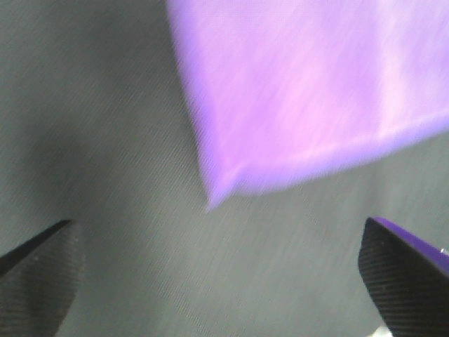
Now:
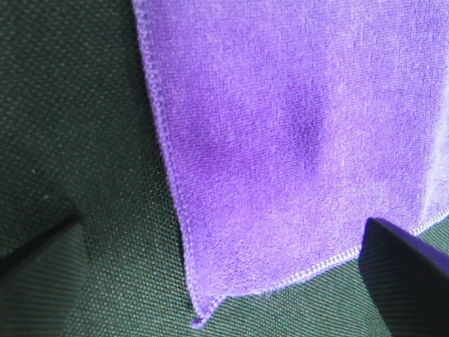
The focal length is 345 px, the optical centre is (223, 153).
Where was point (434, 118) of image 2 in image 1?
[369, 103]
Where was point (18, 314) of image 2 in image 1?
on the gripper
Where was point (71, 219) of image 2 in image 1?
moved
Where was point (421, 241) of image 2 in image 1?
on the gripper
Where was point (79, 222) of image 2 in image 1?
moved
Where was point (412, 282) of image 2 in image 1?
on the gripper
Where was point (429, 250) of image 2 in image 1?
on the gripper
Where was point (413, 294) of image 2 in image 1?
on the gripper
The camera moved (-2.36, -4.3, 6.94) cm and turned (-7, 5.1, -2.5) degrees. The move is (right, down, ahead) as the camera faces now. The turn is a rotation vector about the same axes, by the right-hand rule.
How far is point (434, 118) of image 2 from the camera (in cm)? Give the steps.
Match in image 1: (369, 103)
Lens distortion: small
With the camera's turn undone = (369, 103) rotated by (7, -5.1, 2.5) degrees = (340, 67)
Disparity in x = 340 - 434 = -94 px
Pixels from centre = 340 - 223 = 117 px
Depth = (focal length * move right - pixels from centre * move ahead) / disparity = (345 * (-2.36) - 117 * 6.94) / (-94) = (-814.2 - 811.98) / (-94) = -1626.18 / (-94) = 17.3 cm
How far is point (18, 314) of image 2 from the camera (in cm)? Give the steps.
Match in image 1: it moves with the camera, so can't triangulate
Estimated depth ~ 8.3 cm
